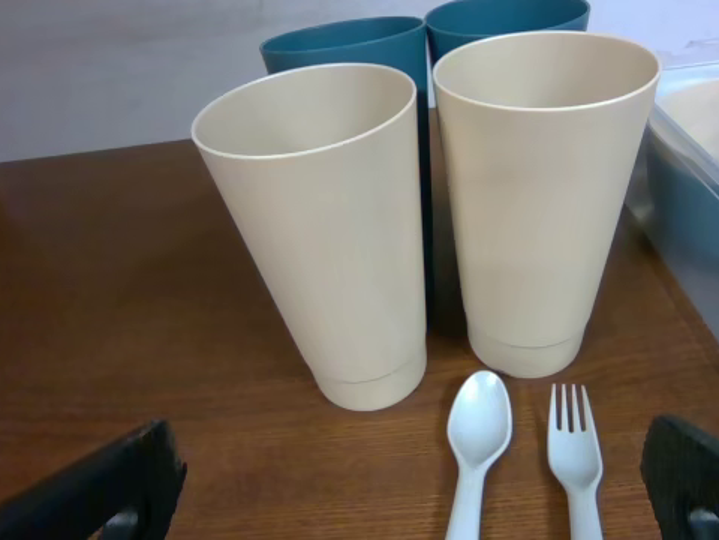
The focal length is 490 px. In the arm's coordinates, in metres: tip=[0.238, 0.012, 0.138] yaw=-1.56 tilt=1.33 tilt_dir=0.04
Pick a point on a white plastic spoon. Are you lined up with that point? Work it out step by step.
White plastic spoon: pixel (480, 419)
Going straight down, the gripper lands: below the image
Gap right in the image ≈ 0.020 m
Gap up in the image ≈ 0.096 m
Image right, in the arm's axes = (cos(yaw), sin(yaw)) = (cos(-1.56), sin(-1.56)) = (0.011, -1.000)
Image up, in the arm's axes = (-sin(yaw), cos(yaw)) = (1.000, 0.011)
Move = gap right · image right + gap up · image up = 0.020 · (0.011, -1.000) + 0.096 · (1.000, 0.011) = (0.096, -0.019) m
Target = tip + move = (0.238, 0.012) + (0.096, -0.019) = (0.334, -0.007) m
Distance to move = √(0.096² + (-0.019)²) = 0.098 m
Lined up (within 0.02 m)? 0.098 ≥ 0.02, so no
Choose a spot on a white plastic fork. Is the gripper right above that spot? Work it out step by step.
White plastic fork: pixel (572, 441)
Going straight down, the gripper lands: below the image
Gap right in the image ≈ 0.065 m
Gap up in the image ≈ 0.082 m
Image right, in the arm's axes = (cos(yaw), sin(yaw)) = (cos(-1.56), sin(-1.56)) = (0.011, -1.000)
Image up, in the arm's axes = (-sin(yaw), cos(yaw)) = (1.000, 0.011)
Move = gap right · image right + gap up · image up = 0.065 · (0.011, -1.000) + 0.082 · (1.000, 0.011) = (0.083, -0.064) m
Target = tip + move = (0.238, 0.012) + (0.083, -0.064) = (0.321, -0.052) m
Distance to move = √(0.083² + (-0.064)²) = 0.105 m
Lined up (within 0.02 m)? 0.105 ≥ 0.02, so no
